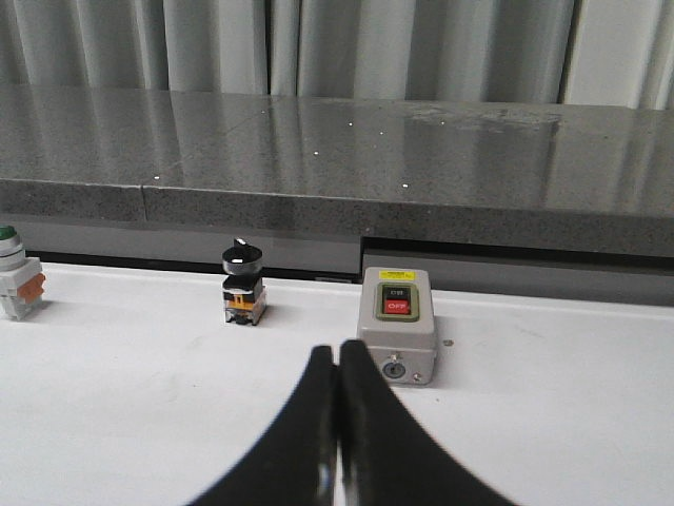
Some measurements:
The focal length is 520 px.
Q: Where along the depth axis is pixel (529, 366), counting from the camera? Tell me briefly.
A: The camera sees pixel (529, 366) at a depth of 41.8 cm.
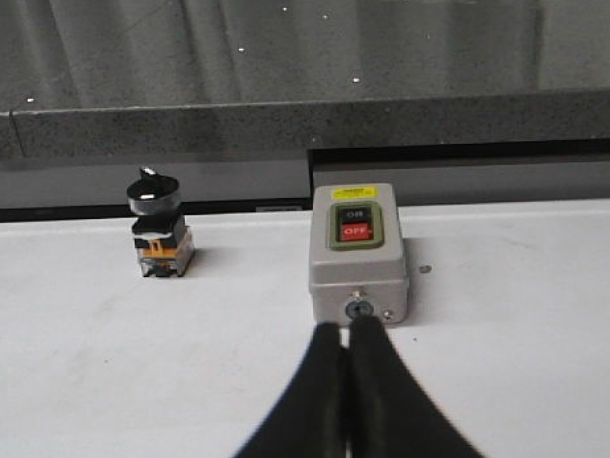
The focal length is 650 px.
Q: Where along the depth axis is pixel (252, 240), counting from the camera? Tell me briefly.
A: The camera sees pixel (252, 240) at a depth of 50.3 cm.
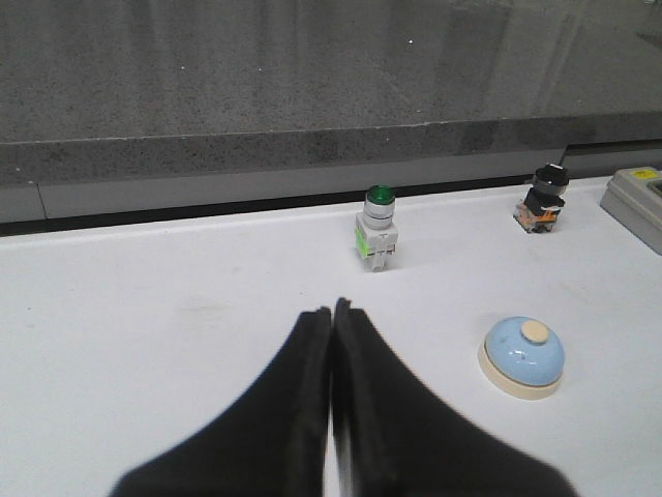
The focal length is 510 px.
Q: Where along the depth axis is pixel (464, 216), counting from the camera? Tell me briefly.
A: The camera sees pixel (464, 216) at a depth of 56.5 cm.
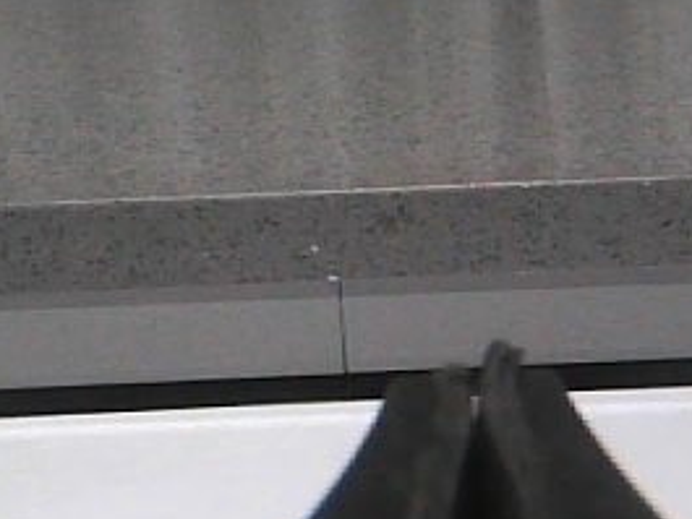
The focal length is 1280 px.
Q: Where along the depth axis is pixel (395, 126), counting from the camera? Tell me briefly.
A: The camera sees pixel (395, 126) at a depth of 59.6 cm.
